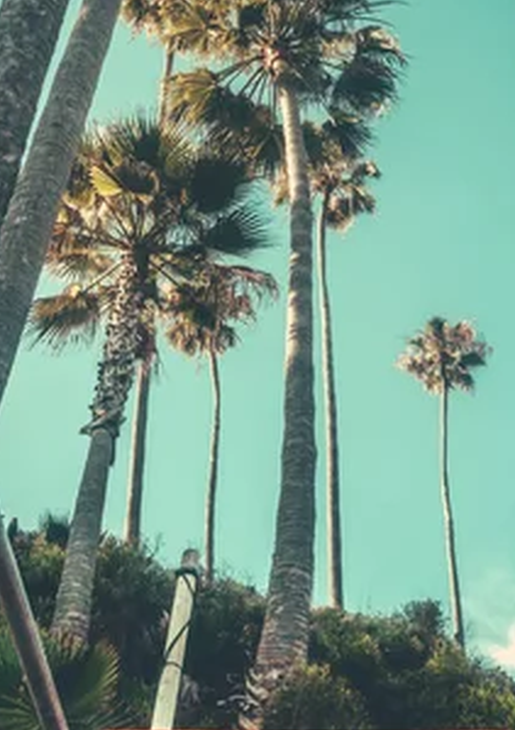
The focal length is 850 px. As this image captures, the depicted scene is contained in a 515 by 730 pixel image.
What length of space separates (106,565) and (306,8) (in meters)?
9.93

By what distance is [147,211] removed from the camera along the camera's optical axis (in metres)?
13.2

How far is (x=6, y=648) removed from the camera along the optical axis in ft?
20.7

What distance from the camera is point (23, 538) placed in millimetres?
13388

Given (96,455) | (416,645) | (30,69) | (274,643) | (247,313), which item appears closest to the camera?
(30,69)

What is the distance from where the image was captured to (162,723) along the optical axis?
3599 millimetres

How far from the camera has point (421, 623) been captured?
55.5ft

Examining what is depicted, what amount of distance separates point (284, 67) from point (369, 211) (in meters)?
10.5

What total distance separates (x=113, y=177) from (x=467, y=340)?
969 inches

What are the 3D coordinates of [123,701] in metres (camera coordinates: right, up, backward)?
(-1.30, -3.26, -8.05)

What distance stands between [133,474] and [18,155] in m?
14.5

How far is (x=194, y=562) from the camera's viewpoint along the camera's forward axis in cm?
457

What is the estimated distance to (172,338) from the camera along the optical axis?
57.6 ft

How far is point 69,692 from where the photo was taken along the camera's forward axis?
6.63 meters

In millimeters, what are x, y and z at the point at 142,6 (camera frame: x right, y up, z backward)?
(-2000, 6250, -15199)

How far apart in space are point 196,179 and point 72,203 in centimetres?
221

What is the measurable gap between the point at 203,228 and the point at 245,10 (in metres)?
4.45

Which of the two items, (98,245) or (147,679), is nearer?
(147,679)

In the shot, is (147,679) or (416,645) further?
(416,645)

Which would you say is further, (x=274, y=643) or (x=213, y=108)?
(x=213, y=108)

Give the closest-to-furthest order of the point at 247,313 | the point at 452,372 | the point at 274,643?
1. the point at 274,643
2. the point at 247,313
3. the point at 452,372

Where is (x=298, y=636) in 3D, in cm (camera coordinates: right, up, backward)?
(44, -285, -873)

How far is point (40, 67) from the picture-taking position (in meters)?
5.30
